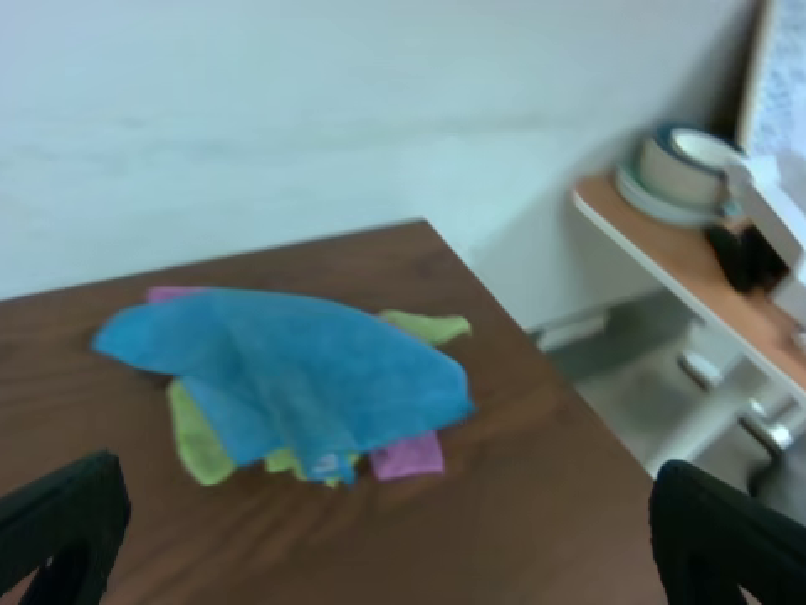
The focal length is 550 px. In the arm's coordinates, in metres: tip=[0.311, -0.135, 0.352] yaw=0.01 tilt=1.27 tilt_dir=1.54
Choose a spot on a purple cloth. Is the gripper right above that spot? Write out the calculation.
Purple cloth: pixel (412, 456)
Going straight down, the gripper lands: below the image
Gap right in the image ≈ 0.078 m
Gap up in the image ≈ 0.229 m
Image right, in the arm's axes = (cos(yaw), sin(yaw)) = (cos(0.01), sin(0.01)) = (1.000, 0.010)
Image up, in the arm's axes = (-sin(yaw), cos(yaw)) = (-0.010, 1.000)
Move = gap right * image right + gap up * image up = 0.078 * (1.000, 0.010) + 0.229 * (-0.010, 1.000) = (0.076, 0.230) m
Target = tip + move = (0.311, -0.135) + (0.076, 0.230) = (0.387, 0.095) m
Distance to move = sqrt(0.076^2 + 0.230^2) = 0.242 m
Lined up (within 0.02 m)? 0.242 >= 0.02, so no
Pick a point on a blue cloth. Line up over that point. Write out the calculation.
Blue cloth: pixel (311, 380)
Going straight down, the gripper lands: below the image
Gap right in the image ≈ -0.021 m
Gap up in the image ≈ 0.259 m
Image right, in the arm's axes = (cos(yaw), sin(yaw)) = (cos(0.01), sin(0.01)) = (1.000, 0.010)
Image up, in the arm's axes = (-sin(yaw), cos(yaw)) = (-0.010, 1.000)
Move = gap right * image right + gap up * image up = -0.021 * (1.000, 0.010) + 0.259 * (-0.010, 1.000) = (-0.024, 0.259) m
Target = tip + move = (0.311, -0.135) + (-0.024, 0.259) = (0.287, 0.124) m
Distance to move = sqrt((-0.024)^2 + 0.259^2) = 0.260 m
Lined up already (within 0.02 m)? 0.260 >= 0.02, so no
